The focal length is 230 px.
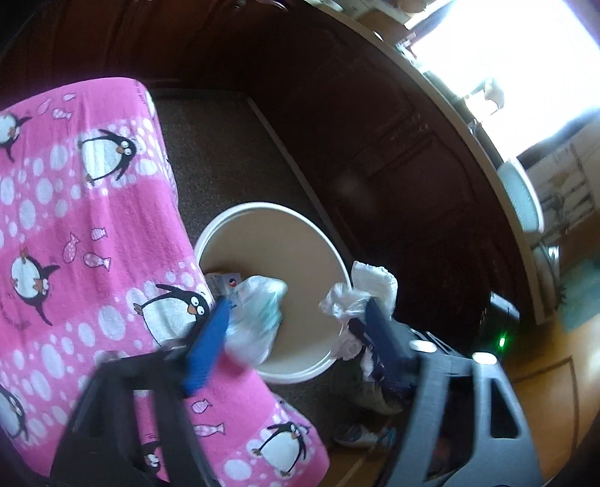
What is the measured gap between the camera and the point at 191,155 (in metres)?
0.868

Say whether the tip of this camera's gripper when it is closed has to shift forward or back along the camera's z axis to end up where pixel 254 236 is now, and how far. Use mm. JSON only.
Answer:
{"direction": "forward", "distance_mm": 274}

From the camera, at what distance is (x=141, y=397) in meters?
0.102

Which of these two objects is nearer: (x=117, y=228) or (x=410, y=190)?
(x=117, y=228)

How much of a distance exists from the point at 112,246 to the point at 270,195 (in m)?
0.933

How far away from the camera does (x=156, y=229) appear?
153 millimetres

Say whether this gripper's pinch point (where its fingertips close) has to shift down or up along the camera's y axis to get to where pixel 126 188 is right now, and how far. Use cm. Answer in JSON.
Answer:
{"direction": "up", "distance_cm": 8.0}

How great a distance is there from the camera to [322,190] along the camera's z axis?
1.088 metres

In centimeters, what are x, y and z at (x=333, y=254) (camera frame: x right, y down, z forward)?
(6.4, 1.6, 40.9)

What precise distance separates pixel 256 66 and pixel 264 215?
3.797 feet

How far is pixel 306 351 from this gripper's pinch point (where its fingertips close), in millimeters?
282

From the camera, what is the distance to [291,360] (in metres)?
0.355

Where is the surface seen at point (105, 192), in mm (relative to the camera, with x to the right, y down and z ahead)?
(-148, -40, 129)

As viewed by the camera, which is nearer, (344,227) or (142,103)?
(142,103)

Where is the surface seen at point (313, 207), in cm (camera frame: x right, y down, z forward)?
(8.3, -18.8, 115.3)

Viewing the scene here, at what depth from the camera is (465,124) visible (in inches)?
21.98

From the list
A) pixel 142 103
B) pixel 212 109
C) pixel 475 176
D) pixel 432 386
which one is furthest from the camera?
pixel 212 109

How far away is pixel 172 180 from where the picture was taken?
0.328 meters

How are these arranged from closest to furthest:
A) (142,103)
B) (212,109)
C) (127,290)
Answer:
(127,290), (142,103), (212,109)

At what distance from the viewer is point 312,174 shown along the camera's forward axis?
1.097m

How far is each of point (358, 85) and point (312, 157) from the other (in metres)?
0.419

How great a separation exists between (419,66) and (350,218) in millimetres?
1156

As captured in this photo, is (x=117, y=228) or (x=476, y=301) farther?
(x=476, y=301)

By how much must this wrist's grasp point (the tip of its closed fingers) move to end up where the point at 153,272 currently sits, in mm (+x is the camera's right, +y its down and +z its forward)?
(-103, -15, 13)

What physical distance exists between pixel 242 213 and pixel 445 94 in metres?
1.449

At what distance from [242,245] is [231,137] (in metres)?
0.861

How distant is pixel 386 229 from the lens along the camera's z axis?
921mm
